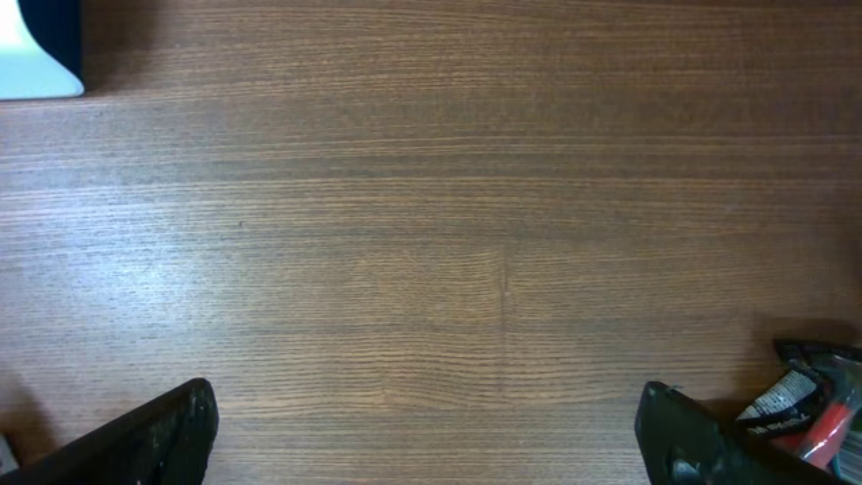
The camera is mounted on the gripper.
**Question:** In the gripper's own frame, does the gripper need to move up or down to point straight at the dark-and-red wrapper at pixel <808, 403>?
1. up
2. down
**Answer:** 2.

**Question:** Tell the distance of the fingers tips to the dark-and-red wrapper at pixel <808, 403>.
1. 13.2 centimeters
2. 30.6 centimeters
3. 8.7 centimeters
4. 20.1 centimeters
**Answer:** 2.

